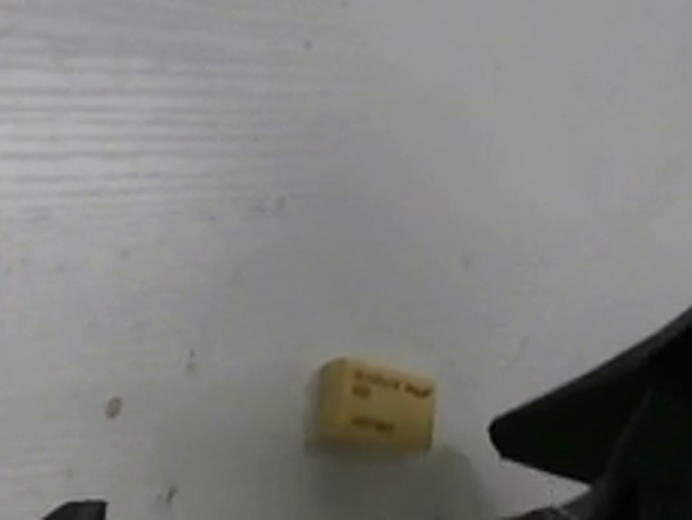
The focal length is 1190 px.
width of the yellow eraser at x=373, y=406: 23 mm.
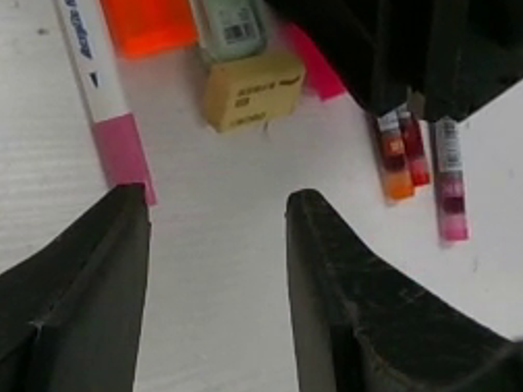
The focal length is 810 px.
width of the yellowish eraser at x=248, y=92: 23 mm.
